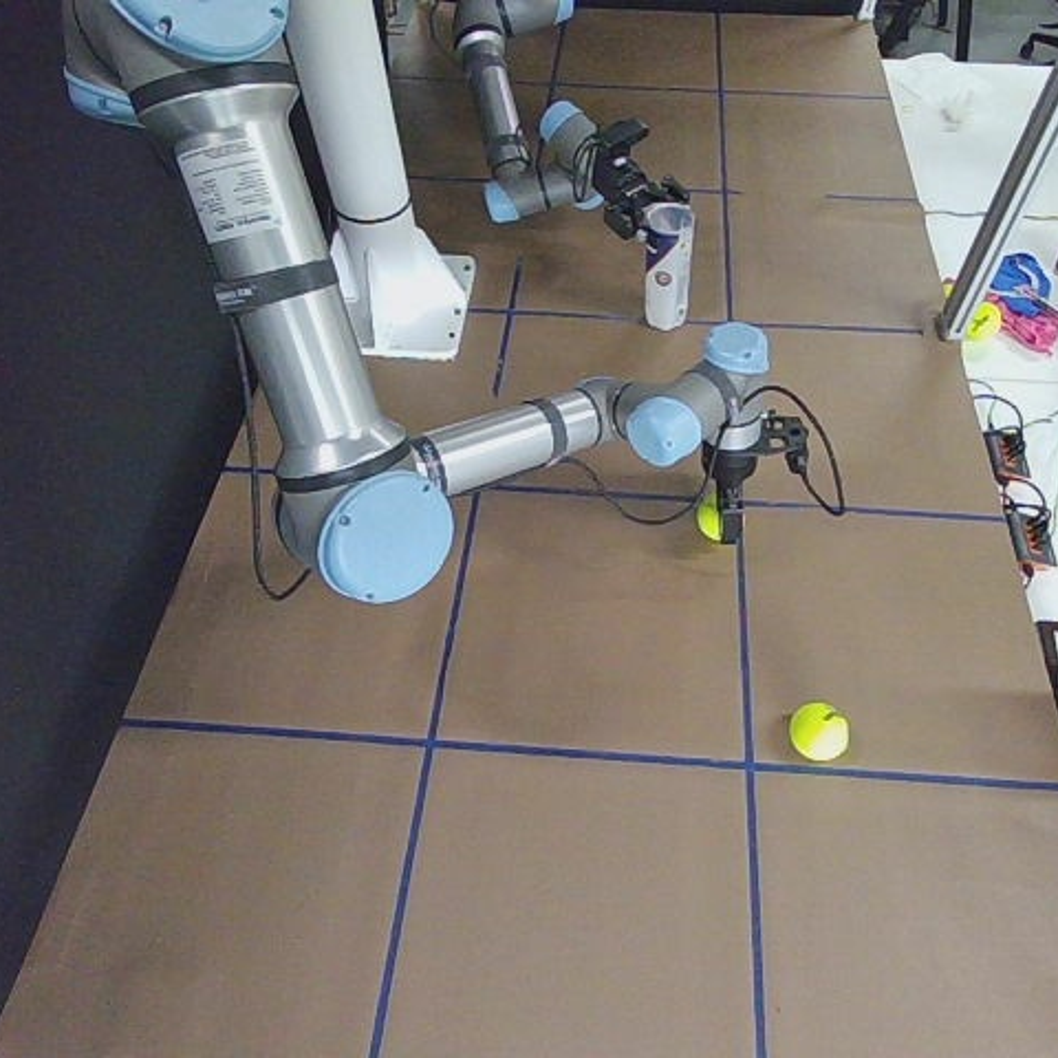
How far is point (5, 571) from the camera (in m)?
0.926
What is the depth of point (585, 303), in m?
1.504
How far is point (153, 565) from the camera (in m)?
1.265
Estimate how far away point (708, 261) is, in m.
1.566
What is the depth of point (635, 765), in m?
1.007
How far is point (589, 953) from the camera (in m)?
0.889
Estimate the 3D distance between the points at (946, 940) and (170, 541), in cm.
121.2
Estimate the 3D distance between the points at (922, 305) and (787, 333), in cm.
27.2
